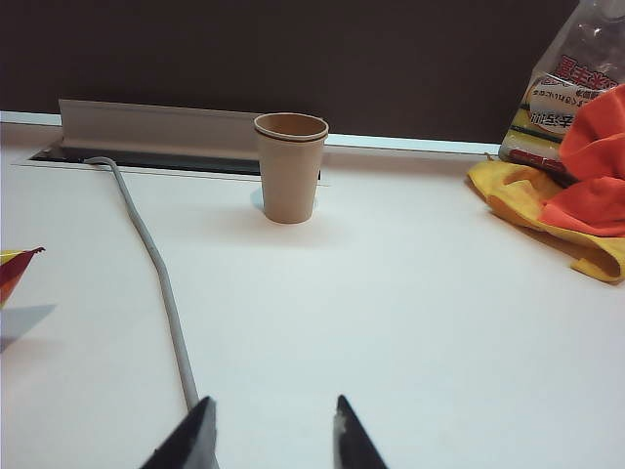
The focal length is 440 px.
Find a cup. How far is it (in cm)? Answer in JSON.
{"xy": [291, 137], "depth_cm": 41.0}
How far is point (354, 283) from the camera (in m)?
0.382
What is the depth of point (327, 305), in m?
0.354
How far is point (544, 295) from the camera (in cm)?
38.5
